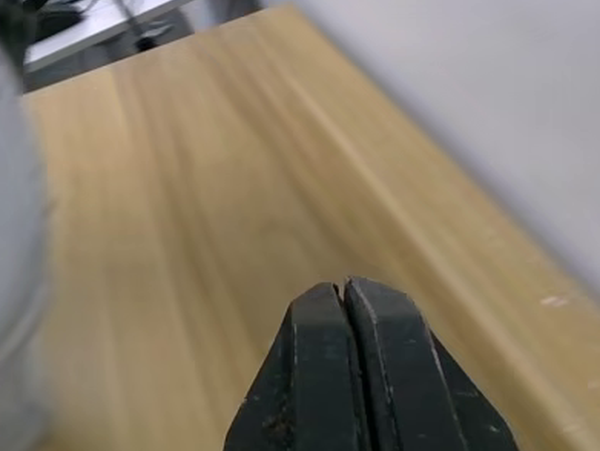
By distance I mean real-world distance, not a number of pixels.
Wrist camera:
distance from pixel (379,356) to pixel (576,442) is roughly 22 centimeters
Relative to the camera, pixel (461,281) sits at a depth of 32 centimeters.
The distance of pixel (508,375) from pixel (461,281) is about 6 centimeters.
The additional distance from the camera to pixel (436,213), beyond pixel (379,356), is 29 centimeters.
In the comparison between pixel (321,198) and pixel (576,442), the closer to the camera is pixel (576,442).
